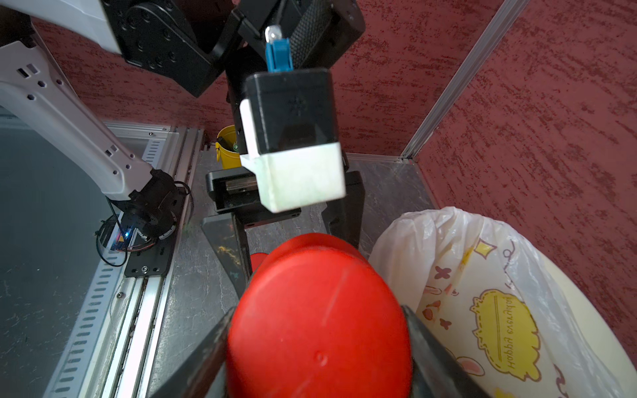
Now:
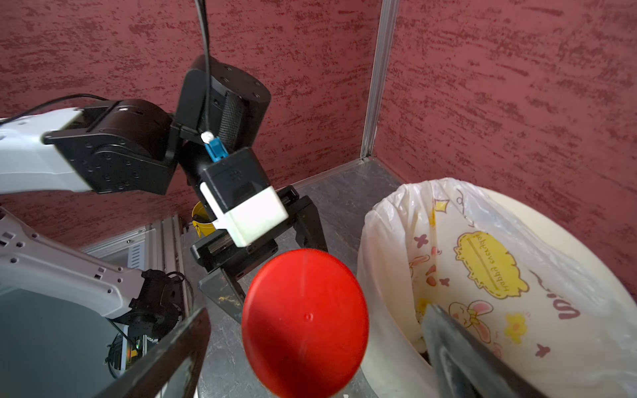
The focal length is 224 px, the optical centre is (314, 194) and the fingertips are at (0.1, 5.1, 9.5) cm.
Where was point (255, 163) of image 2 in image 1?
[329, 100]
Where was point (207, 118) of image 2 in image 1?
[279, 19]
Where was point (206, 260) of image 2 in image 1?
[219, 195]
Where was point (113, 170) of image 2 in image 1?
[149, 40]
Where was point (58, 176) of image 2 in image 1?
[87, 19]
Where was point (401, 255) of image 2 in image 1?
[419, 279]
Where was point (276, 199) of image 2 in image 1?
[339, 166]
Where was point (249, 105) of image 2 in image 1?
[337, 24]
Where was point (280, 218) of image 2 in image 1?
[335, 193]
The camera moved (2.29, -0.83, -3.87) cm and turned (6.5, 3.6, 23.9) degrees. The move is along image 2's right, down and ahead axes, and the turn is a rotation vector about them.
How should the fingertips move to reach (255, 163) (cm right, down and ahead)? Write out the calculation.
In image 1: (329, 100)
Lens distortion: small
With the camera's turn undone = (329, 100) rotated by (-6.5, -3.6, -23.9) degrees = (282, 132)
Shift in y = 132 - 163 = -31 px
Pixels from centre = 132 - 194 = -62 px
Depth = (focal length · move down - pixels from centre · move ahead) / shift = (224 · (-0.83) - (-62) · (-3.87)) / (-31) = (-185.92 - 239.94) / (-31) = -425.86 / (-31) = 13.7 cm
Right of the camera = (x - centre x) · depth / focal length = (255 - 314) · 13.7 / 224 = -3.6 cm
Down from the camera = (y - centre y) · depth / focal length = (163 - 194) · 13.7 / 224 = -1.9 cm
From the fingertips = (right, down, depth) - fingertips = (-3.6, -1.9, 13.7) - (0.1, 5.1, 9.5) = (-3.7, -7.0, 4.2) cm
Between the fingers? no
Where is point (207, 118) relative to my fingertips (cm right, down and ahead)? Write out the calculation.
In image 1: (279, 19)
Lens distortion: small, but non-square pixels can throw off triangulation
Depth ≈ 18.8 cm
Right of the camera ≈ -9.0 cm
Down from the camera ≈ -6.0 cm
From the fingertips = (right, down, depth) - fingertips = (-9.0, -6.0, 18.8) - (0.1, 5.1, 9.5) = (-9.1, -11.1, 9.3) cm
Between the fingers? no
